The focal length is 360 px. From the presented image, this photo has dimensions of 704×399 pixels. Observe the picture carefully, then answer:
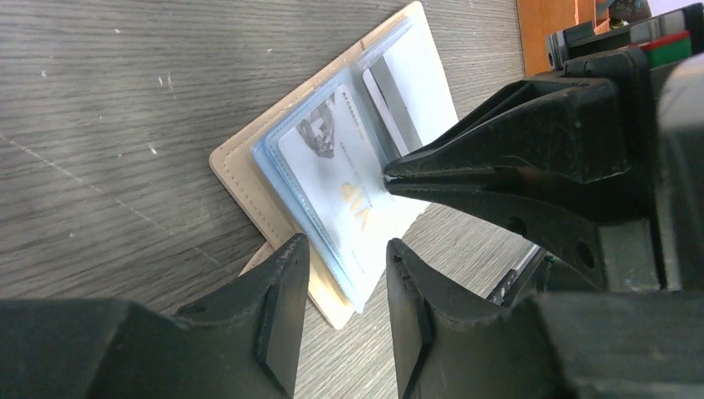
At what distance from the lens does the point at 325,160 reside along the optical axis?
160 mm

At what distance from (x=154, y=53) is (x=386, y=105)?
4.41 inches

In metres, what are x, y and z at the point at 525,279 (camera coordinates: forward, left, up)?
(0.362, -0.176, -0.079)

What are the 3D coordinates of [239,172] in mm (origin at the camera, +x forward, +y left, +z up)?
(134, 42, 11)

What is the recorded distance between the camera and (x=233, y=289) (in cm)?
8.8

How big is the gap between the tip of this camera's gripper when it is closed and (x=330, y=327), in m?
0.05

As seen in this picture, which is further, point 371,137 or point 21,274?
point 371,137

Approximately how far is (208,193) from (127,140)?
30 mm

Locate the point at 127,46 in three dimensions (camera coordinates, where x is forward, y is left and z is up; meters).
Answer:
(0.107, 0.068, 0.047)

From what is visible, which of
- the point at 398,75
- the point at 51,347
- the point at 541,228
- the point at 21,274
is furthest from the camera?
the point at 398,75

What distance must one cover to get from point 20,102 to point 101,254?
4.4 cm

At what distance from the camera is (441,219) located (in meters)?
0.25

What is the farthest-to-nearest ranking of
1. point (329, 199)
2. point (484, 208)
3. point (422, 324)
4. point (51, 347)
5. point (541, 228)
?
point (329, 199) > point (484, 208) > point (541, 228) > point (422, 324) > point (51, 347)

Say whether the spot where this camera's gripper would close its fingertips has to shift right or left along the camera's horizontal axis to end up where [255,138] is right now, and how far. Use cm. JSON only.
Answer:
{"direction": "left", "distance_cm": 3.5}

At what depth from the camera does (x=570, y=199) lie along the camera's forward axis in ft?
0.35

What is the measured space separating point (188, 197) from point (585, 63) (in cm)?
12.7

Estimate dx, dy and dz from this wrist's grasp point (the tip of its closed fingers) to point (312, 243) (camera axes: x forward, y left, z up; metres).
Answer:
(0.008, 0.015, -0.001)

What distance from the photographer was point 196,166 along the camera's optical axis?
4.87 inches

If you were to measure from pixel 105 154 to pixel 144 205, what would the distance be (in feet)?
0.06

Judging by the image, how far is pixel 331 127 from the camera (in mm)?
162

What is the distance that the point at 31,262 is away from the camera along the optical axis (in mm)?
93

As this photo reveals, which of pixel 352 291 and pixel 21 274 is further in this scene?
pixel 352 291

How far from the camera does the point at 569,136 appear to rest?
0.288ft

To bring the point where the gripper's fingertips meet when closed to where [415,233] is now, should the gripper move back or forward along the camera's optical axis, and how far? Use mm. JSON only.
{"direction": "forward", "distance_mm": 76}

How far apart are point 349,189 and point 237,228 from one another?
5.6 cm

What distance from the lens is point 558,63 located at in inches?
5.87

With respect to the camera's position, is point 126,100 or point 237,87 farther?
point 237,87
